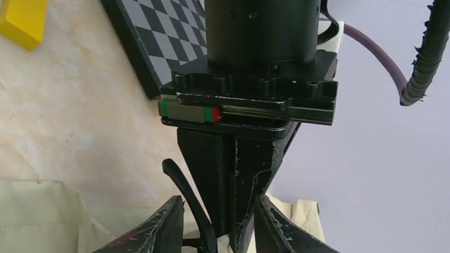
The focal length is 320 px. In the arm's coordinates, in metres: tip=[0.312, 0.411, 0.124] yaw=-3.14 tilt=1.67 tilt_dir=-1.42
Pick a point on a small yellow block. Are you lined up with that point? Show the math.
Small yellow block: pixel (21, 20)
Going straight down, the gripper lands at: (219, 202)
Error right in the image ≈ -0.114 m
Error up in the image ≈ 0.126 m
Image right, in the arm's axes = (cos(yaw), sin(yaw)) = (cos(-3.14), sin(-3.14)) = (-1.000, -0.002)
Image up, in the arm's axes = (-sin(yaw), cos(yaw)) = (0.002, -1.000)
Move = error right × image right + error up × image up = -0.114 × (-1.000, -0.002) + 0.126 × (0.002, -1.000) = (0.114, -0.126) m
Target = tip + move = (0.312, 0.411) + (0.114, -0.126) = (0.426, 0.285) m
Distance to move = √(0.114² + (-0.126)²) = 0.170 m
Lined up (within 0.02 m)? 0.170 ≥ 0.02, so no
